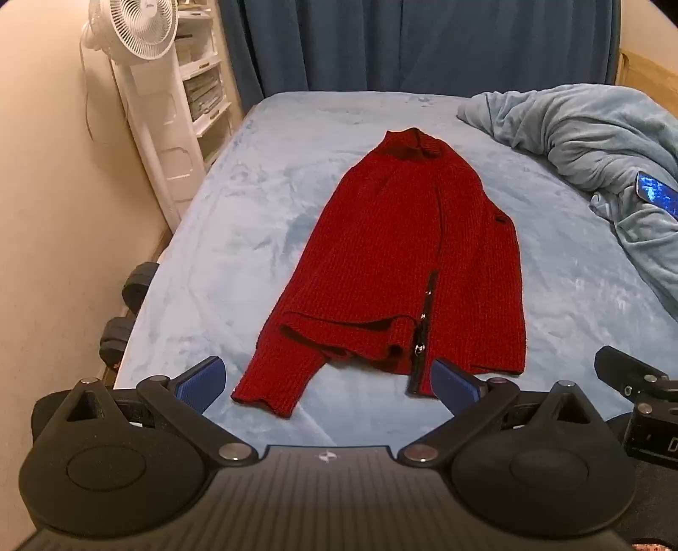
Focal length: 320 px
Input: Depth estimate for the spot at (174, 362), please. [cm] Number only.
Output: 37.0
Input: Estimate the true distance between the spot at (455, 83) and the red knit sweater @ (406, 254). [cm] Number only.
Output: 125.9
Input: Along the viewing direction, how far away is the red knit sweater @ (406, 254)? [cm] Number only.
Output: 40.2
Input: Is the spot at (61, 243) less than 50 cm out from the lens? True or false?
Output: false
Input: At what distance from the camera does the spot at (423, 349) appear? [cm] Number only.
Output: 32.6
Input: Can you tell me whether the spot at (182, 460) or the spot at (455, 83) is closer to the camera?
Output: spot at (182, 460)
